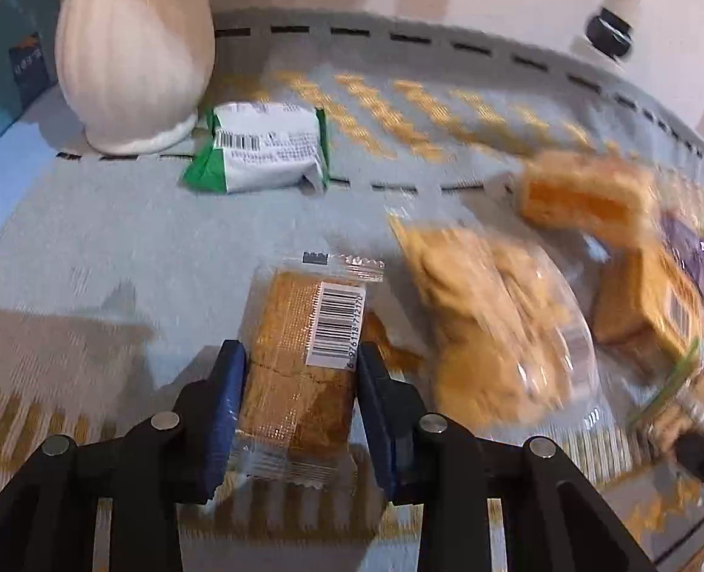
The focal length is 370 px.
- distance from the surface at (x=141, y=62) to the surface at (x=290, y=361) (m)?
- 0.148 m
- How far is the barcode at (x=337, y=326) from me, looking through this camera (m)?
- 0.115 m
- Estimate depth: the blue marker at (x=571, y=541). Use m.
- I can't see the blue marker here.
